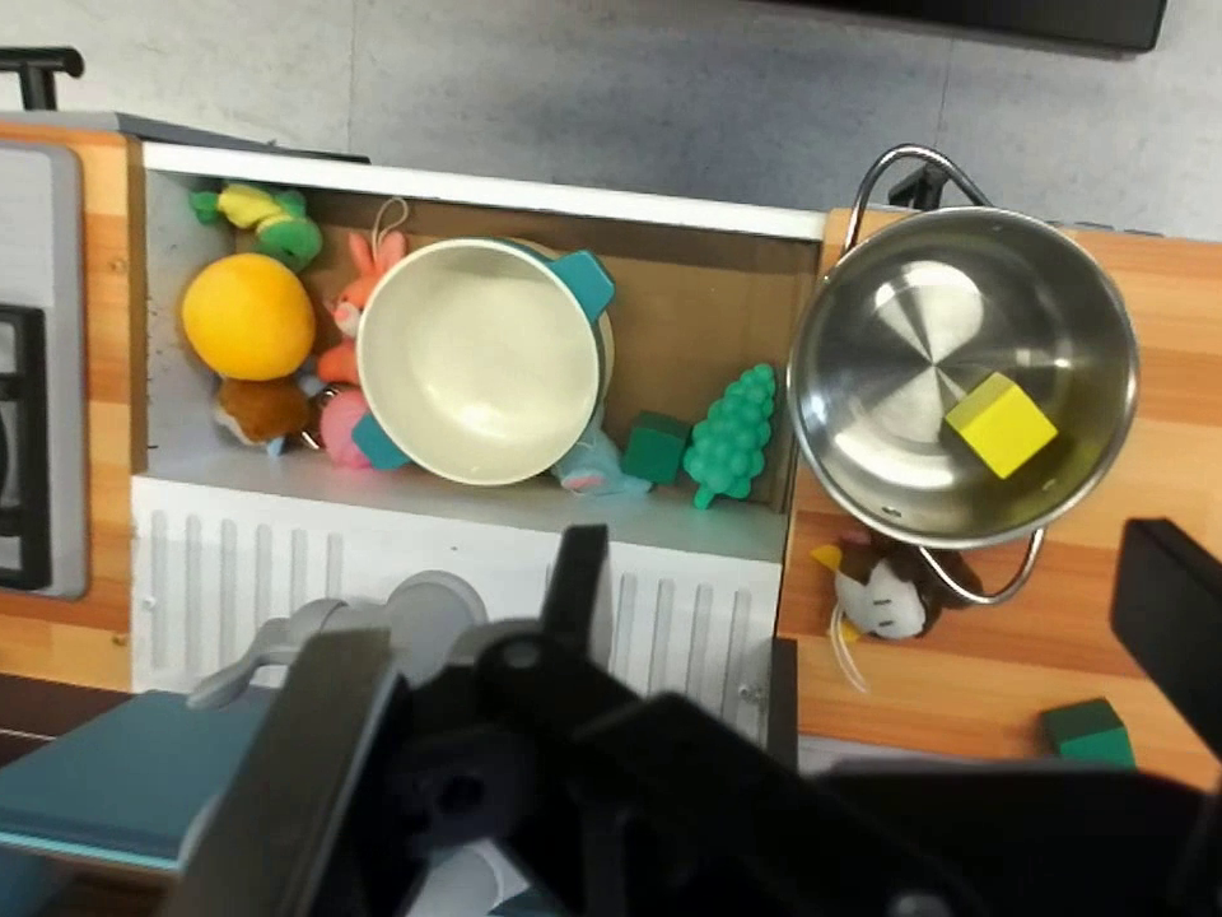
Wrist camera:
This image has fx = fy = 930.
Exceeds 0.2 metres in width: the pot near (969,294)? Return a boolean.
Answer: false
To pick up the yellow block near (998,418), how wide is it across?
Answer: 0.037 metres
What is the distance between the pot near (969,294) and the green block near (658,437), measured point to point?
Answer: 0.182 metres
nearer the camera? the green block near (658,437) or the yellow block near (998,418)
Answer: the yellow block
